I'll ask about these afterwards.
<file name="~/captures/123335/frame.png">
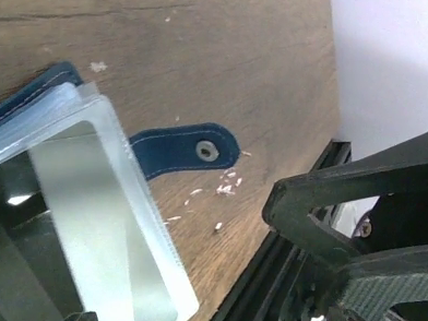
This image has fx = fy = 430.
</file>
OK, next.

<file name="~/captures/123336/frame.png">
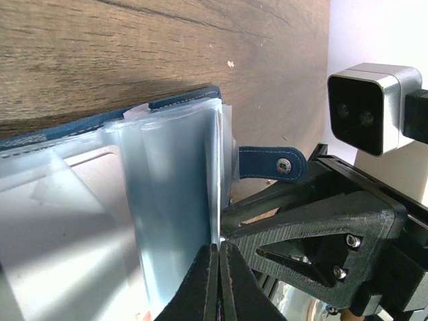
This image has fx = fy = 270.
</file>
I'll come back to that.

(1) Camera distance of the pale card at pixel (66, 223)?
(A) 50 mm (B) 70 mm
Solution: B
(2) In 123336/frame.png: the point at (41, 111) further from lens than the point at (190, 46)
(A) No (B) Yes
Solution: A
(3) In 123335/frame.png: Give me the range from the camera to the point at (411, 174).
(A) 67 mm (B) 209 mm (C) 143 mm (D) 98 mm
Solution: C
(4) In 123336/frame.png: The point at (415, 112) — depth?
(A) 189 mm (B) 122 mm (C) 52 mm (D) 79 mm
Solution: B
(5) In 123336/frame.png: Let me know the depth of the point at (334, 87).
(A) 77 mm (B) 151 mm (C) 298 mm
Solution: B
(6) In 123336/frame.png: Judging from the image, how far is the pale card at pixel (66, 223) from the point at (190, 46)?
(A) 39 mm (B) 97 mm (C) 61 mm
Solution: B
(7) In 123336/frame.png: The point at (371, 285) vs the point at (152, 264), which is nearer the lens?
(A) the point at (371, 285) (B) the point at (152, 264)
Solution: B
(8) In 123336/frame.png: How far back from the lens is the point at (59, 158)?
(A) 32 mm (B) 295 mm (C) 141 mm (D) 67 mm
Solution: D
